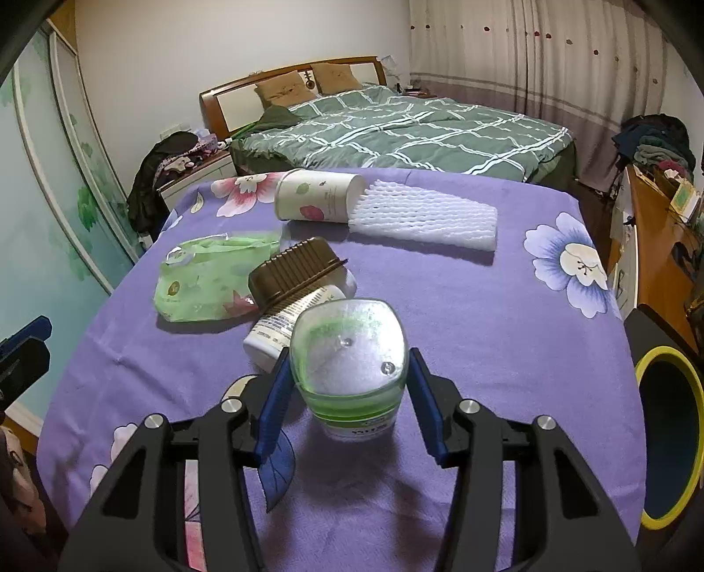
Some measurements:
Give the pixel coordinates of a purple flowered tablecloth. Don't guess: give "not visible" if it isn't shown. column 462, row 317
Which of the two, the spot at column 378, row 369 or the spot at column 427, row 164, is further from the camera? spot at column 427, row 164
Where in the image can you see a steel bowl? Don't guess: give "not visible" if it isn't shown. not visible
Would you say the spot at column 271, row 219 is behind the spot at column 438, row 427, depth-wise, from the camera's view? yes
